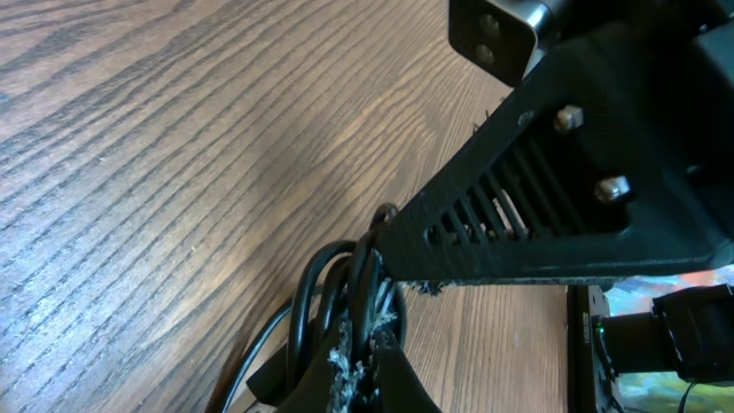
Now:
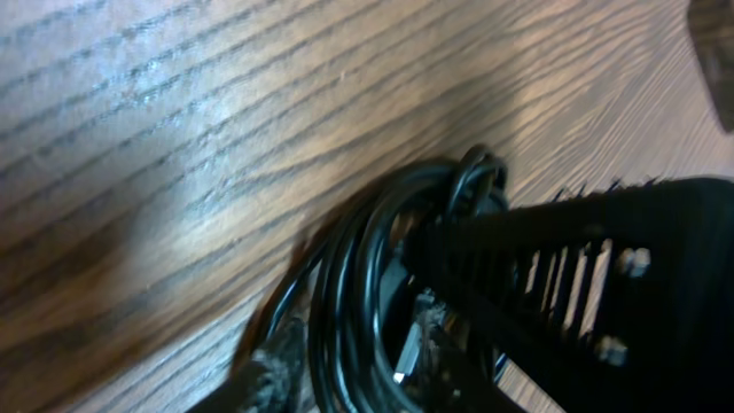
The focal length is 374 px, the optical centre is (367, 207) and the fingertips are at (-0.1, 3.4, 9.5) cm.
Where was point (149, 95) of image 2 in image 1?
[43, 325]
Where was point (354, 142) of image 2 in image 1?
[218, 290]
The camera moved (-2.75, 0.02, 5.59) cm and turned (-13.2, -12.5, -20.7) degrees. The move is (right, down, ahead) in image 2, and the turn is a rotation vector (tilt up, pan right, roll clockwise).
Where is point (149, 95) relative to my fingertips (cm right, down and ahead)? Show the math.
Match in image 1: (43, 325)
Lens distortion: small
Corrected for the turn = (43, 325) rotated by (13.2, 12.5, 20.7) degrees = (163, 138)
Parallax in y = 138 - 95 = 43 px
Pixels from centre = 138 - 207 = -69 px
Depth = (focal length · move down - pixels from centre · move ahead) / parallax = (374 · 0.02 - (-69) · 5.59) / 43 = (7.48 - (-385.71)) / 43 = 393.19 / 43 = 9.1 cm
Right of the camera = (x - centre x) · depth / focal length = (149 - 367) · 9.1 / 374 = -5.3 cm
Down from the camera = (y - centre y) · depth / focal length = (95 - 207) · 9.1 / 374 = -2.7 cm
From the fingertips = (right, down, depth) - fingertips = (-5.3, -2.7, 9.1) - (-0.1, 3.4, 9.5) = (-5.2, -6.1, -0.4) cm
Between the fingers? no
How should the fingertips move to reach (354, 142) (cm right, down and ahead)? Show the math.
Match in image 1: (218, 290)
Lens distortion: small
Corrected for the turn = (218, 290) rotated by (13.2, 12.5, 20.7) degrees = (303, 162)
Parallax in x = 303 - 354 = -51 px
Pixels from centre = 303 - 367 = -64 px
Depth = (focal length · move right - pixels from centre · move ahead) / parallax = (374 · (-2.75) - (-64) · 5.59) / (-51) = (-1028.5 - (-357.76)) / (-51) = -670.74 / (-51) = 13.2 cm
Right of the camera = (x - centre x) · depth / focal length = (354 - 367) · 13.2 / 374 = -0.5 cm
Down from the camera = (y - centre y) · depth / focal length = (142 - 207) · 13.2 / 374 = -2.3 cm
From the fingertips = (right, down, depth) - fingertips = (-0.5, -2.3, 13.2) - (-0.1, 3.4, 9.5) = (-0.4, -5.7, 3.7) cm
Between the fingers? no
